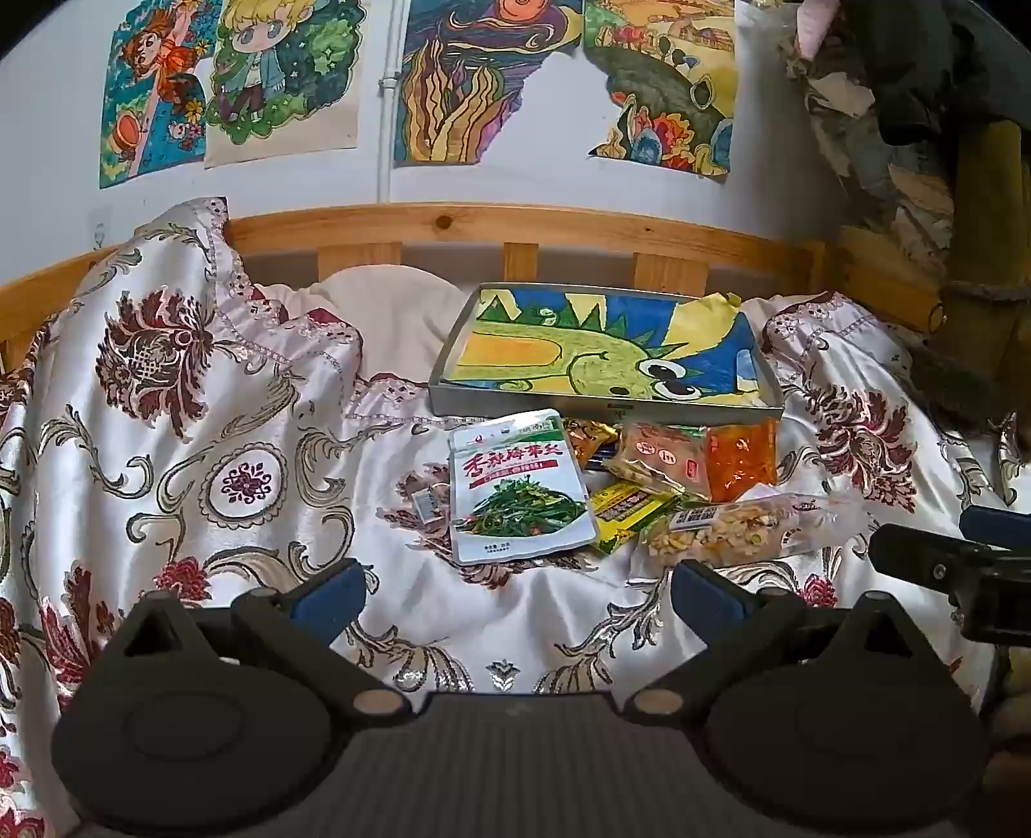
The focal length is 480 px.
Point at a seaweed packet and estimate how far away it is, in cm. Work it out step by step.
Location: (517, 484)
Edges: (452, 503), (579, 472)
Apparent size = sqrt((579 - 452)^2 + (503 - 472)^2) = 131 px
Real size: about 9.3 cm
Distance = focal length * real size / apparent size = 480 * 9.3 / 131 = 34.1 cm
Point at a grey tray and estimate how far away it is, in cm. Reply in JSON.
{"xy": [449, 399], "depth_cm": 45.2}
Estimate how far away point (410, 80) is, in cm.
50.9
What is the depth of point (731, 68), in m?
0.519
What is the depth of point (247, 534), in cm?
24.7
